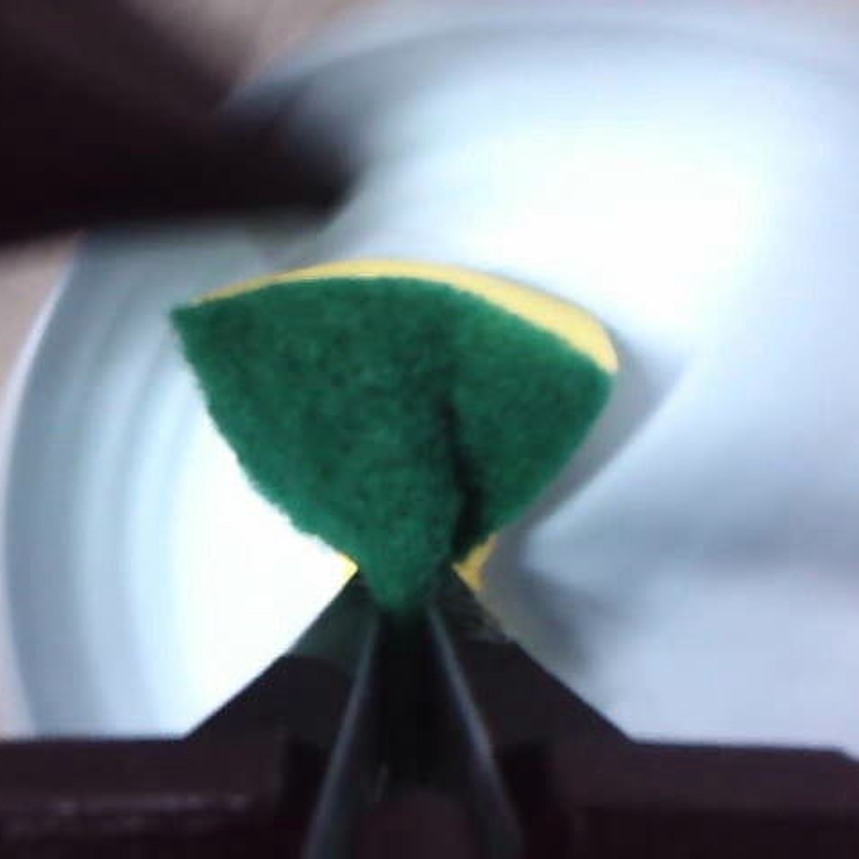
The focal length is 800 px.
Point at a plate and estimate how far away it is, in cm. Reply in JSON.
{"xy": [736, 573], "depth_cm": 19.1}
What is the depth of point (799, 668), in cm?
18.2
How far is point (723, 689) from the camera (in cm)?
18.5
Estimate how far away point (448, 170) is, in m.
0.206
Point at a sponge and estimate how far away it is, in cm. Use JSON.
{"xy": [401, 403], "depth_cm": 12.9}
